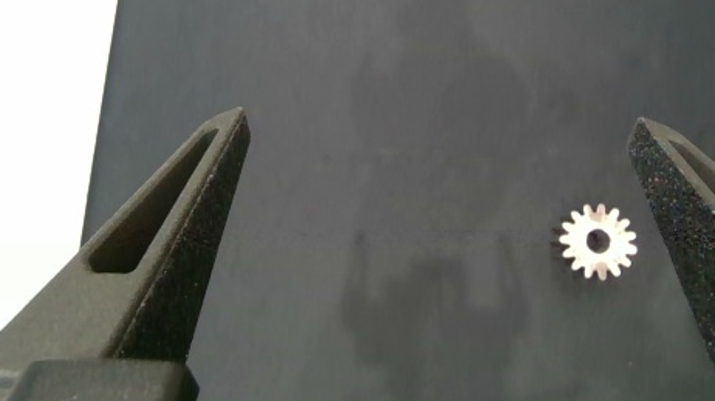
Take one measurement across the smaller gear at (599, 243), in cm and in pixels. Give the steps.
True size ≈ 5.1 cm
Endpoints: (571, 215), (621, 265)
Size in the image = √((621 - 571)² + (265 - 215)²) = 71 px
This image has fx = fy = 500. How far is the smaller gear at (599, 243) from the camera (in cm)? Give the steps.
Depth = focal length · true size / size in the image = 500 · 5.1 / 71 = 35.9 cm
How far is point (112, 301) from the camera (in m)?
0.07
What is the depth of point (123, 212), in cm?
8.7
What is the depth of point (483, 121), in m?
0.40
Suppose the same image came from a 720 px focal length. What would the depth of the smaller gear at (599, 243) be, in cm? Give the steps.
Depth = focal length · true size / size in the image = 720 · 5.1 / 71 = 51.7 cm
